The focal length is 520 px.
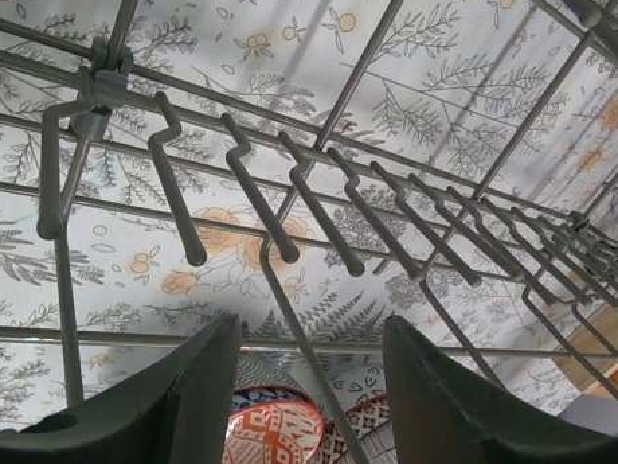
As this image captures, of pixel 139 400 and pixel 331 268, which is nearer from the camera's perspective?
pixel 139 400

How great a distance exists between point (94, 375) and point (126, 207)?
0.412 feet

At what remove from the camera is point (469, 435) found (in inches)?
2.50

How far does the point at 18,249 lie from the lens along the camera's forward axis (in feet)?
0.796

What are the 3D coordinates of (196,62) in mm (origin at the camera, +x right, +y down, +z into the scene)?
(-47, -71, 220)

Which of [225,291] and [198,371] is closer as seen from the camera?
[198,371]

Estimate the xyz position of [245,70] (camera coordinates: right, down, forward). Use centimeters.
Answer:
(-2.8, -7.0, 23.1)

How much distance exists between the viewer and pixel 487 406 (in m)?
0.077

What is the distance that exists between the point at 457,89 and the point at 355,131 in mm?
62

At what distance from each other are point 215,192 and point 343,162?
0.066 m

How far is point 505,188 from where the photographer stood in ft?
1.159

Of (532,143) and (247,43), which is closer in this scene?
(247,43)

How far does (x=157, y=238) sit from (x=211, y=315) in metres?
0.071

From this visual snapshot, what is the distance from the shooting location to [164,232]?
268mm

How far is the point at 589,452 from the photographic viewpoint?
4.2cm

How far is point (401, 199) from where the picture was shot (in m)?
0.288

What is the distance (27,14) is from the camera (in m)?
0.187

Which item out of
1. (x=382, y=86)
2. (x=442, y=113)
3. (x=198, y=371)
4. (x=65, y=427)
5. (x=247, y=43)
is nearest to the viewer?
(x=65, y=427)

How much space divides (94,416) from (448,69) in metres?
0.251

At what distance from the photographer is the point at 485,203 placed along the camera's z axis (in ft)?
1.123

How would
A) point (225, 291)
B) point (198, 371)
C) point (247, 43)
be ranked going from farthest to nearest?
point (225, 291)
point (247, 43)
point (198, 371)

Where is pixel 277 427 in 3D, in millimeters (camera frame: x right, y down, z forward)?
(-21, 131, 348)

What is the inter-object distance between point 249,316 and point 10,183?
0.526ft
